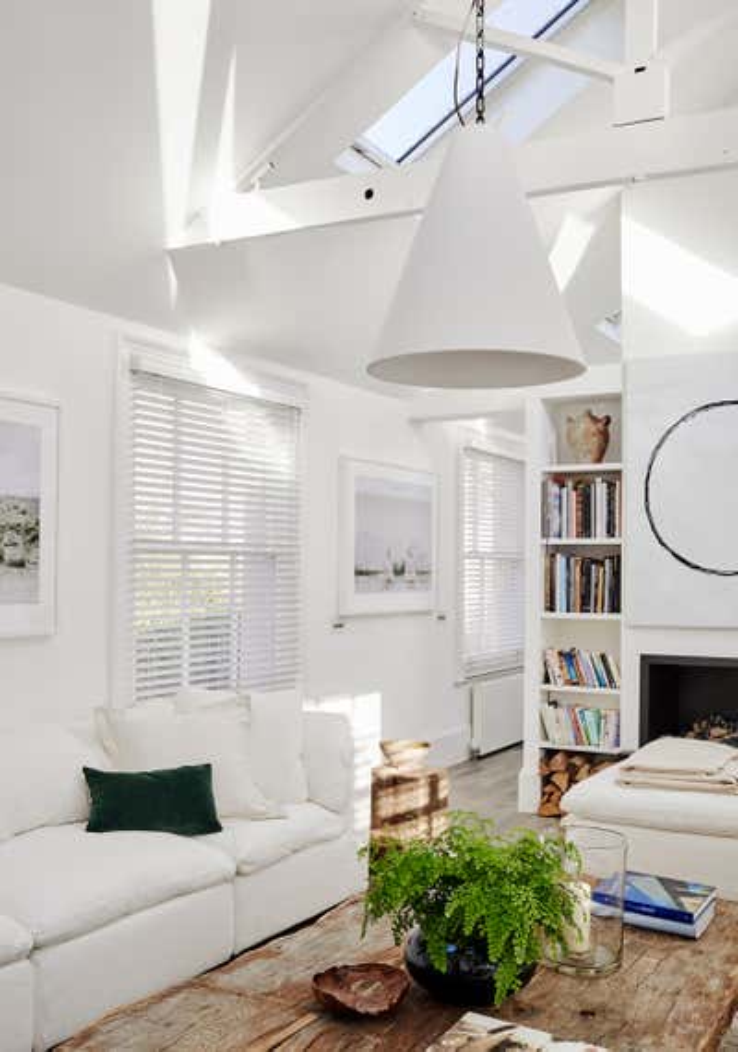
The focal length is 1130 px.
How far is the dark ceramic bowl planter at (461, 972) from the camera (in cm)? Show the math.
Endpoints: (403, 948), (530, 980)
Real size ~ 24.8 cm
Apparent size = sqrt((530 - 403)**2 + (980 - 948)**2) = 131 px
Distance from the camera = focal length * real size / apparent size = 1130 * 24.8 / 131 = 213.9 cm
